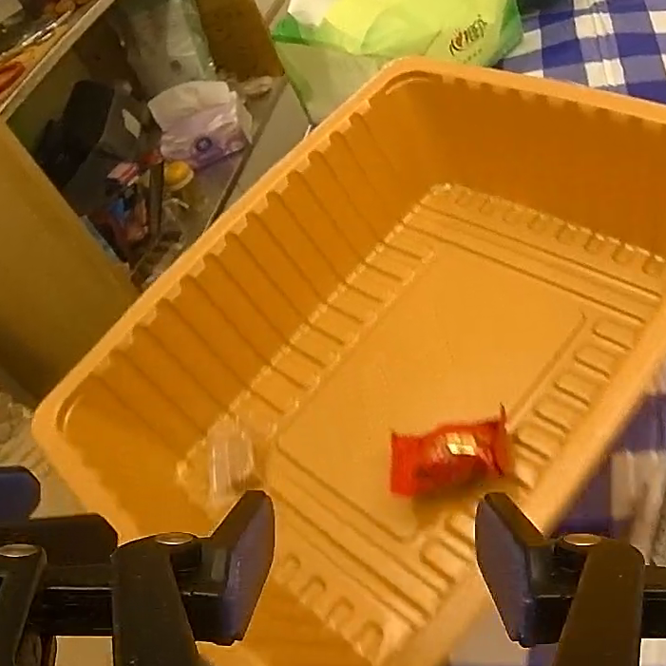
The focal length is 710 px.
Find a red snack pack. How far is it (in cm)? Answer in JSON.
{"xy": [452, 454], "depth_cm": 26.0}
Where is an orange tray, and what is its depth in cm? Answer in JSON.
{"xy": [473, 244], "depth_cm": 35.2}
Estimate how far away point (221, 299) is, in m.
0.330
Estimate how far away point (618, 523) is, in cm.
24.1
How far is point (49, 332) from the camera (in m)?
0.939
